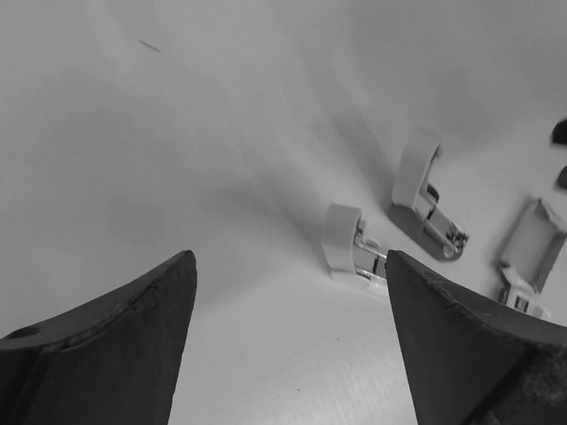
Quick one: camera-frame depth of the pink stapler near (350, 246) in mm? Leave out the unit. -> 189
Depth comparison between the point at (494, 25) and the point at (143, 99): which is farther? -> point at (494, 25)
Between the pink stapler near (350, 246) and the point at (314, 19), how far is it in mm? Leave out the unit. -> 188
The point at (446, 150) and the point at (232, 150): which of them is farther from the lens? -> point at (446, 150)
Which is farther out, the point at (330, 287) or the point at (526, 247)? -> point at (526, 247)
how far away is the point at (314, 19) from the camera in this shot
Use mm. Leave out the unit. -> 285
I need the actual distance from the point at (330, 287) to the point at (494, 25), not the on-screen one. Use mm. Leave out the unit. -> 300
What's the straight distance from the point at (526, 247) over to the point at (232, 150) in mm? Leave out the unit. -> 243
